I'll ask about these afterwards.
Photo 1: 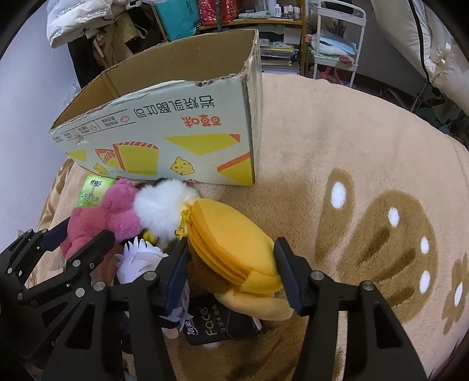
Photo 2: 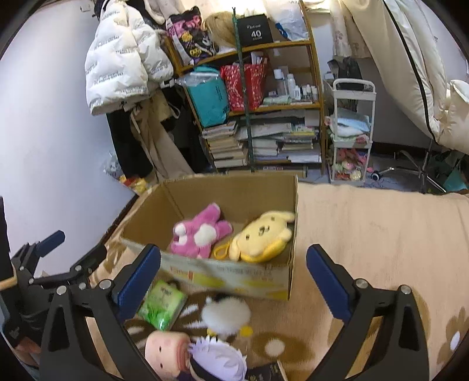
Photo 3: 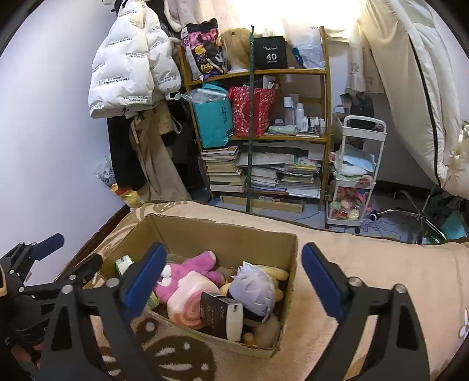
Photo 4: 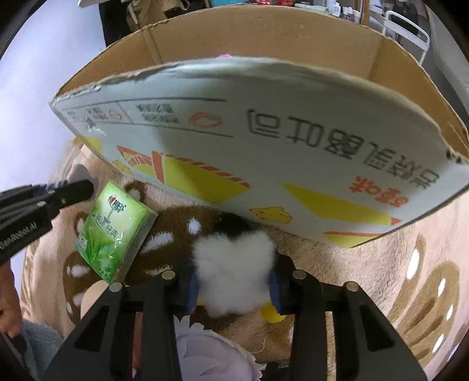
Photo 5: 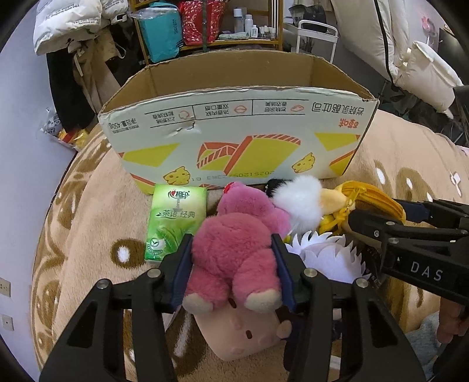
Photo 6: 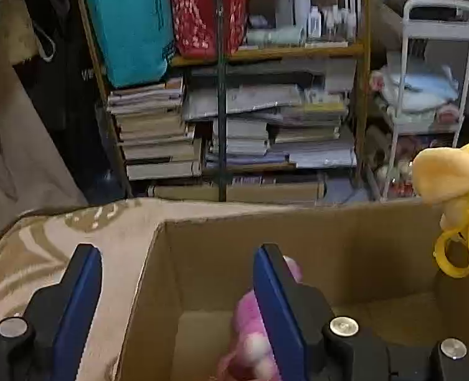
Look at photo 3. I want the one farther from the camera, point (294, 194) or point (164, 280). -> point (294, 194)
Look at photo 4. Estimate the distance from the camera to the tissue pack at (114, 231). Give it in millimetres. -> 112
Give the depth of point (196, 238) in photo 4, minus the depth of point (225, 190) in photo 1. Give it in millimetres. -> -50
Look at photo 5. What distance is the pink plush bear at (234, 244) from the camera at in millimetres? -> 99
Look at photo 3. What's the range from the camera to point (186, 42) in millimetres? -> 640
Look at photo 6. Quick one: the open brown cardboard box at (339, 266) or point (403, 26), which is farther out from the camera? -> point (403, 26)
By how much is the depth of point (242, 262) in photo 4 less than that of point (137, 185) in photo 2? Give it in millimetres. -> 975
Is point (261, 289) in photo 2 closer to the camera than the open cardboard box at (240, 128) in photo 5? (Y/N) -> N
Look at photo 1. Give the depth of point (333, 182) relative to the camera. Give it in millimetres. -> 170
